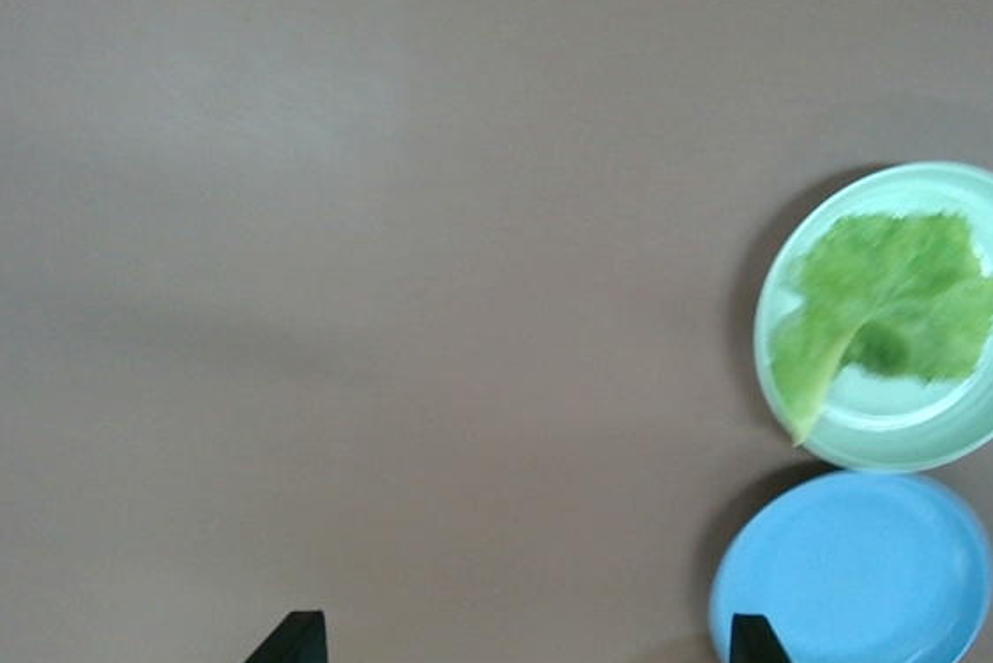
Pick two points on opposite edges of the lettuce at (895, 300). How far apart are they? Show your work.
Actual size ≈ 14.3 cm
Edges: (770, 349), (981, 268)
Apparent size = √((981 − 770)² + (349 − 268)²) = 226 px
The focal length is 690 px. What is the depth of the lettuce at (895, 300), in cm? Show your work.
Distance from the camera = focal length × actual size / apparent size = 690 × 14.3 / 226 = 43.7 cm
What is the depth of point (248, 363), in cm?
46.3
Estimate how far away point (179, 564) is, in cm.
50.4
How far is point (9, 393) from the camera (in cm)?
46.8
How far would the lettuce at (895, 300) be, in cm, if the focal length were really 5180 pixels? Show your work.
Distance from the camera = focal length × actual size / apparent size = 5180 × 14.3 / 226 = 327.8 cm
